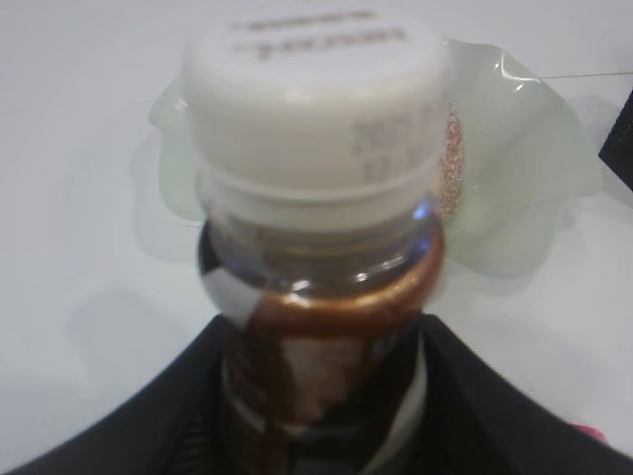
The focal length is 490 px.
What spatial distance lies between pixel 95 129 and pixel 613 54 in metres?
0.425

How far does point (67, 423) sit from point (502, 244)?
0.195 meters

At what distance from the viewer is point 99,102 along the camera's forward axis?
13.80 inches

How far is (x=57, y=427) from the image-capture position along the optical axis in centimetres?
19.0

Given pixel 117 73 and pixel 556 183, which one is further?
pixel 117 73

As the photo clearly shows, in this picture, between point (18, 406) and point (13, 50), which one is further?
point (13, 50)

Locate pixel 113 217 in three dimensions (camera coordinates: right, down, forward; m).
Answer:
(-0.113, -0.003, 0.271)

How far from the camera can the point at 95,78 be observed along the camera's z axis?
0.372 metres

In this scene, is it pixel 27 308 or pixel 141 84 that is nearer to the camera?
pixel 27 308

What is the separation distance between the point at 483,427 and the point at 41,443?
0.179 metres

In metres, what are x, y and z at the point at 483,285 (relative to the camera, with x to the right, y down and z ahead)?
(0.083, 0.032, 0.244)

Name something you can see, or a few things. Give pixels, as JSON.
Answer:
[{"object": "white cap", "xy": [316, 197]}]

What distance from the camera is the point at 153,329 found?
22.1cm

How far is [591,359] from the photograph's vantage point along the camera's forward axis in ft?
0.708

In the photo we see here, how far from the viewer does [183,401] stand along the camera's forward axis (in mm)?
80

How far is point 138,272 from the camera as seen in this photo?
24.4 centimetres

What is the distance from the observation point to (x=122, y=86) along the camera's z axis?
1.200ft

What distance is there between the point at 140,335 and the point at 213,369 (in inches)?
5.55
